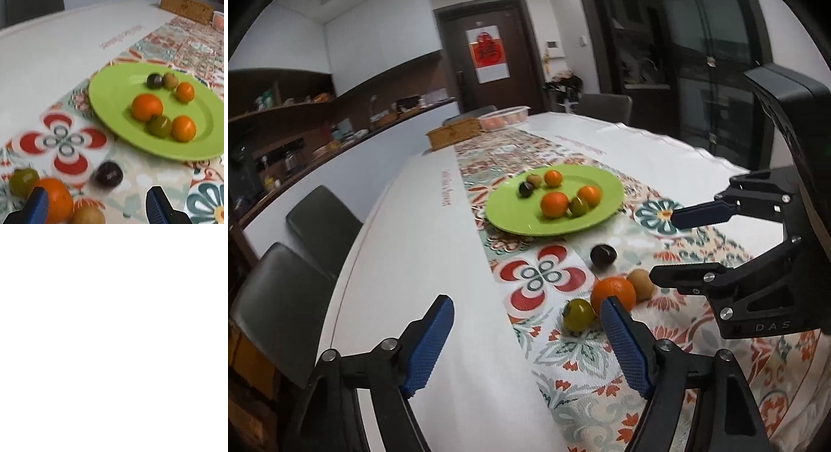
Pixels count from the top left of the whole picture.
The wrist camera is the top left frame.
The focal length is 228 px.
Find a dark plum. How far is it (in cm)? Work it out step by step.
Pixel: (109, 174)
Endpoints: (101, 188), (116, 163)
Apparent span = √((116 - 101)² + (188 - 163)²) = 29 px
True span ≈ 2.7 cm
Distance from the camera = focal length · true span / apparent span = 228 · 2.7 / 29 = 21.2 cm
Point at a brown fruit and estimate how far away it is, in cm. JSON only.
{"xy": [87, 221], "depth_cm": 16.5}
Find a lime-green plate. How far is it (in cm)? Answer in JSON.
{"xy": [116, 98], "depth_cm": 31.6}
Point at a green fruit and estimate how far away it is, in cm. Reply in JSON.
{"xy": [23, 181], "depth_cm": 18.3}
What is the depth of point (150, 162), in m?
0.248
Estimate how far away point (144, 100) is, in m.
0.275
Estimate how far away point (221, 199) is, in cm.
21.9
